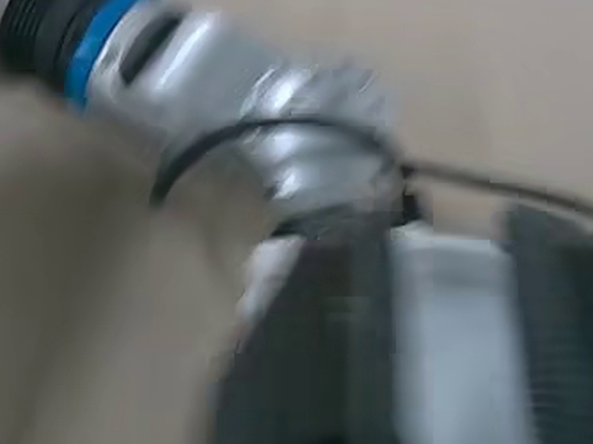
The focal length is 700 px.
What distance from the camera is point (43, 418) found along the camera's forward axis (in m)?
0.256

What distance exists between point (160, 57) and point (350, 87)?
73mm

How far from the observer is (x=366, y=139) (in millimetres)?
240

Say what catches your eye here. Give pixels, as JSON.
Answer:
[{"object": "white lid", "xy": [451, 350]}]

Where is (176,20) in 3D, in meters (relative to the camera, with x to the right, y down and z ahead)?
(-0.046, -0.078, 0.270)

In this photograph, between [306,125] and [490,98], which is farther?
[490,98]

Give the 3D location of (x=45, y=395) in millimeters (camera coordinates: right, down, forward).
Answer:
(-88, 60, 261)

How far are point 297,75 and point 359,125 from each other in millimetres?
32

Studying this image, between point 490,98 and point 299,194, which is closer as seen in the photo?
point 299,194

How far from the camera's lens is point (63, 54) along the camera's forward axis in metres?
0.268

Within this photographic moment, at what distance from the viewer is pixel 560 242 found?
81 millimetres

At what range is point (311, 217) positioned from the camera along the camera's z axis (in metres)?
0.229

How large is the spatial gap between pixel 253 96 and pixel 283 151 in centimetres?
3.1

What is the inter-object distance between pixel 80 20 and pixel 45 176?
84 mm

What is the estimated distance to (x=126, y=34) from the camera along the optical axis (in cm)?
26.2

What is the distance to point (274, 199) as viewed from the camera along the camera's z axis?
0.239 meters

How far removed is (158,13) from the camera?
0.268m
